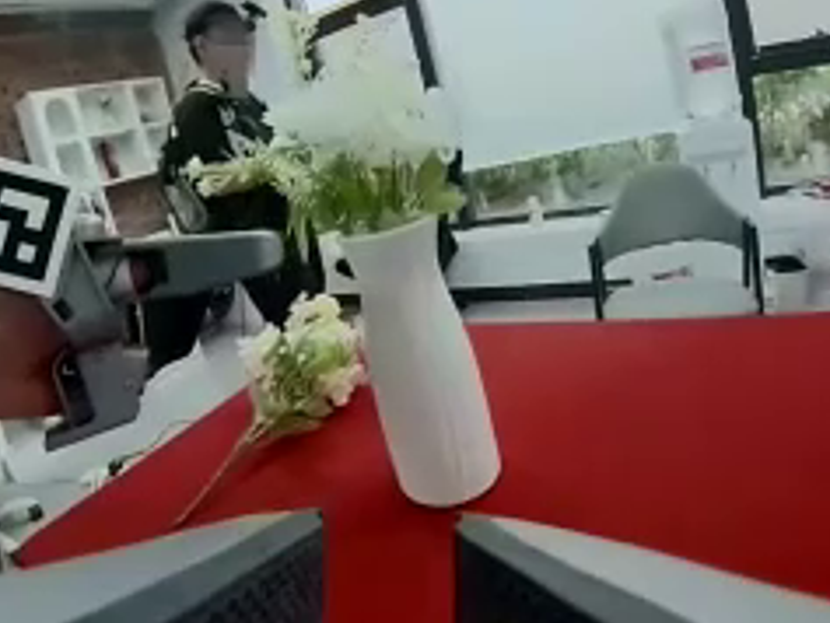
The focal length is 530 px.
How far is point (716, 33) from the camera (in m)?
1.824
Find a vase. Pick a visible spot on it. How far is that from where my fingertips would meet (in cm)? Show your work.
Where the fingertips would meet: pixel (371, 514), depth: about 10.7 cm
Vase: pixel (425, 379), depth: about 39.4 cm
Ahead = object depth - fingertip depth = 39.4 - 10.7 = 28.7 cm
Right of the fingertips: about 2.3 cm
Down from the fingertips: about 3.4 cm
Total distance = sqrt(ahead^2 + right^2 + down^2) = sqrt(28.7^2 + 2.3^2 + 3.4^2) = 29.0 cm
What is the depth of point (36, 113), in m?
2.725
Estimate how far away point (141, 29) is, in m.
3.556
